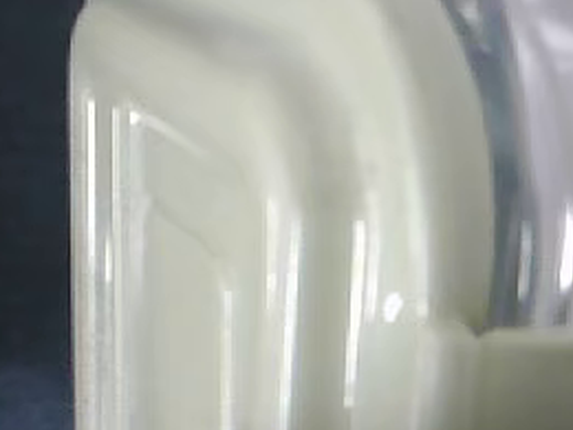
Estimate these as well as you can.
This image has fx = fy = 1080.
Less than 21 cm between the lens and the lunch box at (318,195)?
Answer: yes
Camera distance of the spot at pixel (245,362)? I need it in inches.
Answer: Close to 4.4 in.
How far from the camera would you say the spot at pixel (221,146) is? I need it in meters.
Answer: Looks like 0.115 m.
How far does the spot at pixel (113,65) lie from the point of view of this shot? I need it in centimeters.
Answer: The spot at pixel (113,65) sits about 14.1 cm away.
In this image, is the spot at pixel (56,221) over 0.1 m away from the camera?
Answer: yes
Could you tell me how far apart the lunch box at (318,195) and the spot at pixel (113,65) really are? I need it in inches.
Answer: My estimate is 2.0 in.
